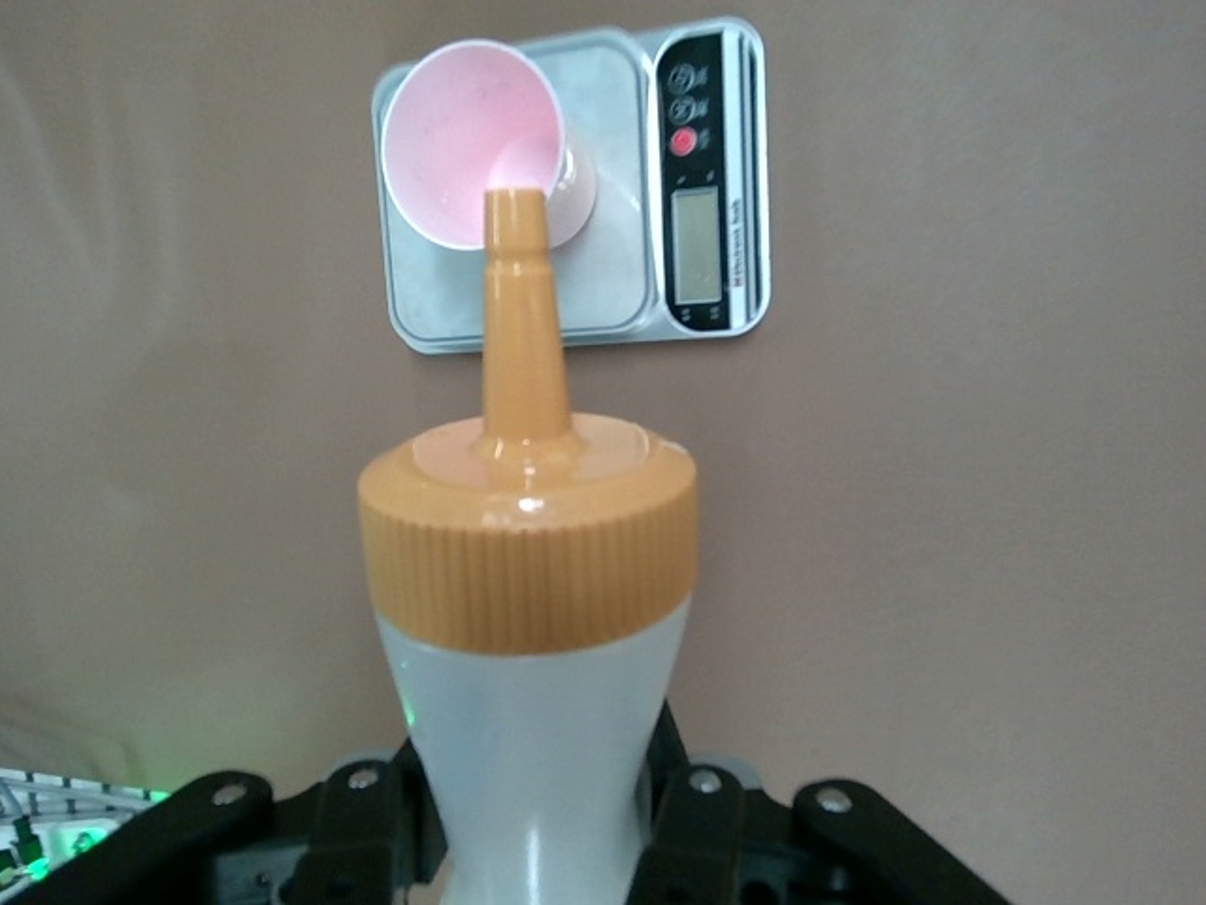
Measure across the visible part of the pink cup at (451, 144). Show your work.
Physical size: about 8.0 cm
Edge pixels: (380, 148), (567, 139)
Apparent size = sqrt((567 - 380)^2 + (148 - 139)^2) = 187 px
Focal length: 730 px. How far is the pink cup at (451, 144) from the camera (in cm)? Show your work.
Distance from the camera = focal length * physical size / apparent size = 730 * 8.0 / 187 = 31.2 cm
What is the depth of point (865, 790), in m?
0.111
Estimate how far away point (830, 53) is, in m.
0.355
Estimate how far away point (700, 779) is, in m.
0.116
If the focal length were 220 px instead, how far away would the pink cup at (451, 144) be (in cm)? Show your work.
Distance from the camera = focal length * physical size / apparent size = 220 * 8.0 / 187 = 9.4 cm
